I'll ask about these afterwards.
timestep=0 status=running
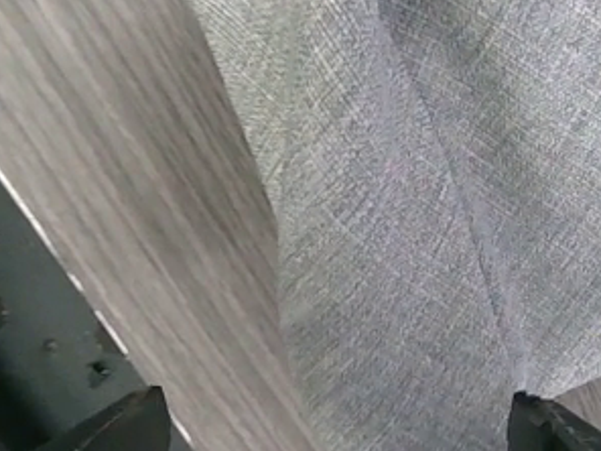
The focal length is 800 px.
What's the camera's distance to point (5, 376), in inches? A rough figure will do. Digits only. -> 8
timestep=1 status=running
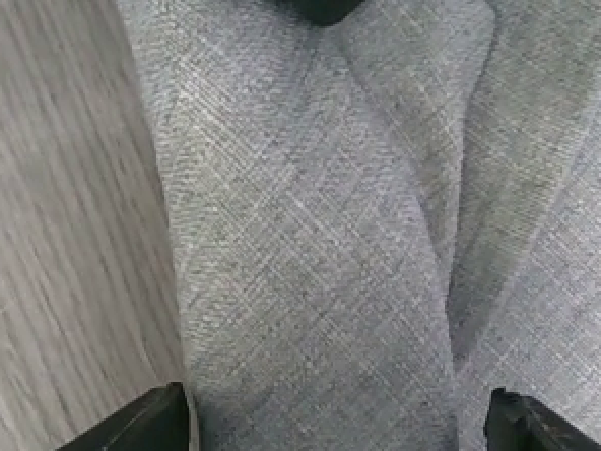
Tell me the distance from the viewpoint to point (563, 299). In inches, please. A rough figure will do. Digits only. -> 7
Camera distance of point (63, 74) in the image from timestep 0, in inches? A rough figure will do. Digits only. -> 7
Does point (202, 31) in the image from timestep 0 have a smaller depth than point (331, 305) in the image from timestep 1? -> No.
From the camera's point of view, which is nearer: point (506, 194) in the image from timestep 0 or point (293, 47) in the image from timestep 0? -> point (293, 47) in the image from timestep 0
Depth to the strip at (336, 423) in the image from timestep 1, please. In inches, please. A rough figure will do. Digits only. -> 5
